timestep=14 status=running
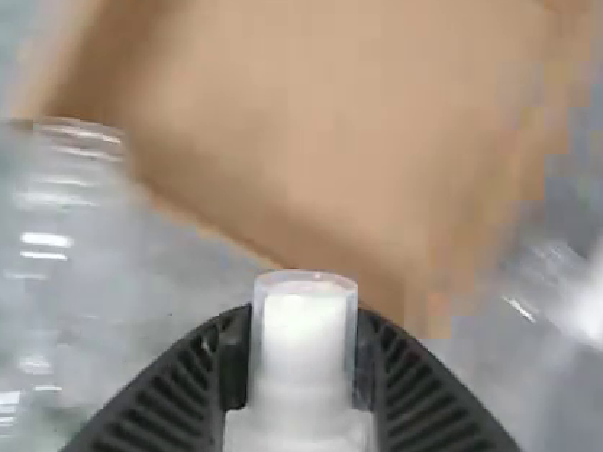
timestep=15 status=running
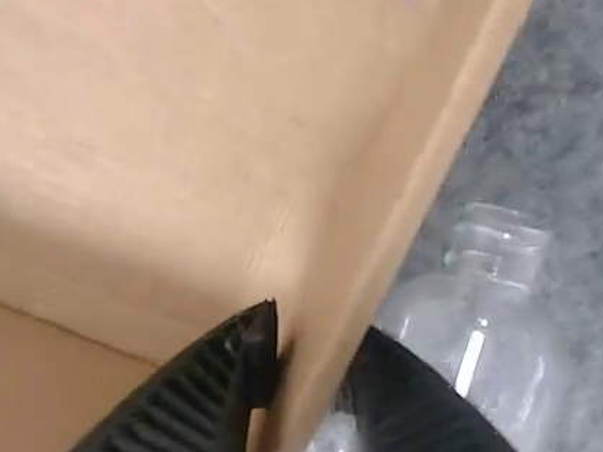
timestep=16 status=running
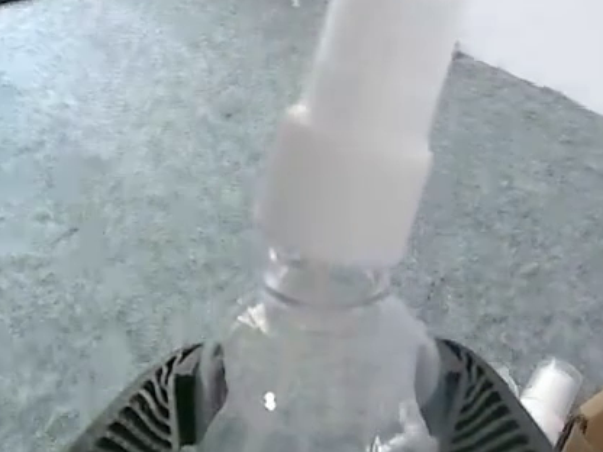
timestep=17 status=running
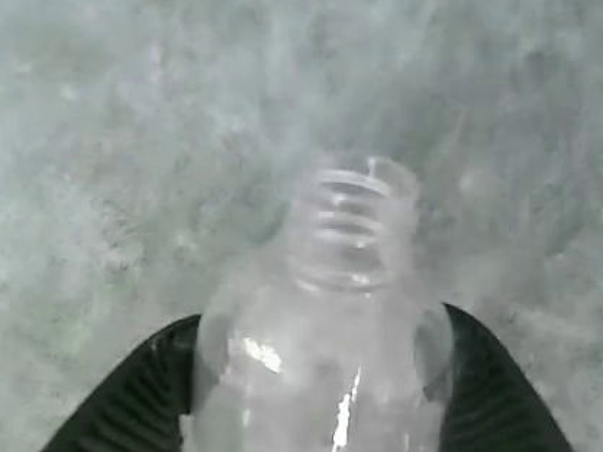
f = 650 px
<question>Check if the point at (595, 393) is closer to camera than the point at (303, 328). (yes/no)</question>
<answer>No.</answer>
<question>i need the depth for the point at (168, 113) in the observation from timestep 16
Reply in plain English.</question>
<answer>Its depth is about 18.3 in.</answer>
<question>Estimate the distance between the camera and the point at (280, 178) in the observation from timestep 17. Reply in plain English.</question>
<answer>Close to 5.2 in.</answer>
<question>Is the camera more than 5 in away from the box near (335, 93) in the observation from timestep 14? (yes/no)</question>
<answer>Yes.</answer>
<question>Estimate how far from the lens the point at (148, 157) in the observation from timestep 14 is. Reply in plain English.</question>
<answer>Around 11.1 in.</answer>
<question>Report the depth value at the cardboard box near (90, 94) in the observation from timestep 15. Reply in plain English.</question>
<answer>The camera is 6.0 in from the cardboard box near (90, 94) in the observation from timestep 15.</answer>
